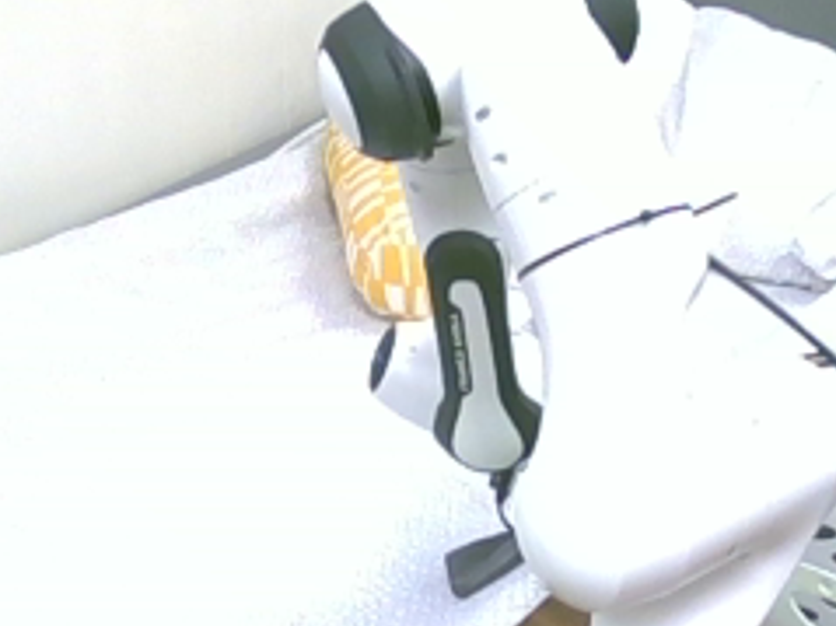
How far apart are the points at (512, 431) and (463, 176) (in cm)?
23.7
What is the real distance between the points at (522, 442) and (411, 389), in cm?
14.6
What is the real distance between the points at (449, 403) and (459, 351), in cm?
6.2
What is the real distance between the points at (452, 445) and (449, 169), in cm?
26.5
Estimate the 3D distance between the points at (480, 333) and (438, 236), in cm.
9.0
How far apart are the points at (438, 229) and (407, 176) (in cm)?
4.6
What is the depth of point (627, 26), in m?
0.892
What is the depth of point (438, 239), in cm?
107.4
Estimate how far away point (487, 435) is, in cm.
118.7
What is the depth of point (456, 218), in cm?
106.5
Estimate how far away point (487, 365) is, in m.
1.140
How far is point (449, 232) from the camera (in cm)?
107.0
